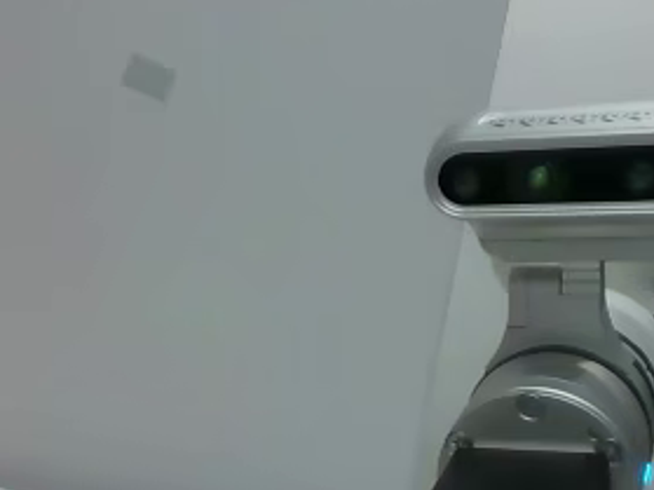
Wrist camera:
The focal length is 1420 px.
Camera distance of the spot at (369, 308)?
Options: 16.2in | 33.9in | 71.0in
33.9in
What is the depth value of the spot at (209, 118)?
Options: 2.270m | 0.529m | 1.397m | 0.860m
0.860m
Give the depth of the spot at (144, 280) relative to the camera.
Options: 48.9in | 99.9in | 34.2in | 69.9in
34.2in
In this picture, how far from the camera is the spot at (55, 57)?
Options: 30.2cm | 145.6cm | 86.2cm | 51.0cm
86.2cm
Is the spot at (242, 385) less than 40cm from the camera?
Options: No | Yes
No
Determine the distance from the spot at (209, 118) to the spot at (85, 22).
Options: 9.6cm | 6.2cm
9.6cm
